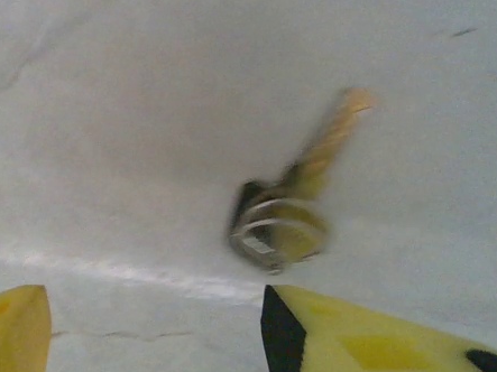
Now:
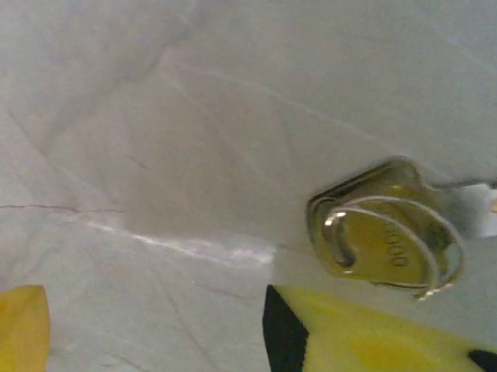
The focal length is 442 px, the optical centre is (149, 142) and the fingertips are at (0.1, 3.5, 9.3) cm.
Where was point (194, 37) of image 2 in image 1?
[44, 58]
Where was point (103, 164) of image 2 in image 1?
out of view
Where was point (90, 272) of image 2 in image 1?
out of view
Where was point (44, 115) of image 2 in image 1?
out of view
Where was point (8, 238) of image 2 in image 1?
out of view
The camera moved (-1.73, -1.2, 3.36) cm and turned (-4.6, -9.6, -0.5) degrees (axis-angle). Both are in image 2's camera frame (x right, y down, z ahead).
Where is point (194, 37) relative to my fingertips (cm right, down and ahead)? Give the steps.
Match in image 1: (44, 58)
Lens distortion: small
Corrected for the turn = (44, 58) rotated by (4.6, 9.6, 0.5) degrees = (120, 23)
Parallax in x = 120 - 194 = -74 px
Pixels from centre = 120 - 149 = -29 px
Depth = (focal length * move right - pixels from centre * move ahead) / parallax = (442 * (-1.73) - (-29) * 3.36) / (-74) = (-764.66 - (-97.44)) / (-74) = -667.22 / (-74) = 9.0 cm
Right of the camera = (x - centre x) * depth / focal length = (194 - 149) * 9.0 / 442 = 0.9 cm
Down from the camera = (y - centre y) * depth / focal length = (37 - 142) * 9.0 / 442 = -2.1 cm
Offset = (right, down, depth) - fingertips = (0.9, -2.1, 9.0) - (0.1, 3.5, 9.3) = (0.8, -5.6, -0.3) cm
Would closing now pinch that exact spot? no
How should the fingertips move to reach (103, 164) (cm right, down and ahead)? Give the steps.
Match in image 1: out of view, so can't triangulate
Estimated depth ~ 10.3 cm
Right of the camera = (x - centre x) * depth / focal length = (103 - 149) * 10.3 / 442 = -1.1 cm
Down from the camera = (y - centre y) * depth / focal length = (164 - 142) * 10.3 / 442 = 0.5 cm
Offset = (right, down, depth) - fingertips = (-1.1, 0.5, 10.3) - (0.1, 3.5, 9.3) = (-1.2, -3.0, 1.0) cm
Would closing now pinch that exact spot? no
